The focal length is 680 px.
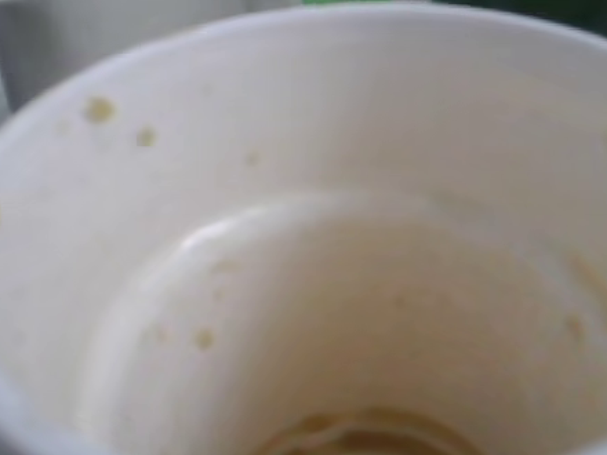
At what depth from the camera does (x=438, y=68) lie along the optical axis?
0.284 ft

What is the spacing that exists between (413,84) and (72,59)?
10.3 centimetres

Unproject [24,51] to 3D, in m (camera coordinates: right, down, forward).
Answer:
(-0.066, -0.042, 0.162)

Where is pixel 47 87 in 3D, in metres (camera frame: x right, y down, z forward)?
(-0.062, -0.034, 0.166)

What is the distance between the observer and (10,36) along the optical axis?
160 millimetres

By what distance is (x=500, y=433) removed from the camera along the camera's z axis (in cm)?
10.1

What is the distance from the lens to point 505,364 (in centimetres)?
9.7

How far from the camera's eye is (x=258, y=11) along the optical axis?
172 mm

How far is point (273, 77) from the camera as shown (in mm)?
89

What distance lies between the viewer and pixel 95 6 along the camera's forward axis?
0.153 meters

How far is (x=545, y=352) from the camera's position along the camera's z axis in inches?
3.53

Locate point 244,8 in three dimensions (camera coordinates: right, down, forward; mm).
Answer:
(-15, -55, 169)

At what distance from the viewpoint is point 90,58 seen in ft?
0.526
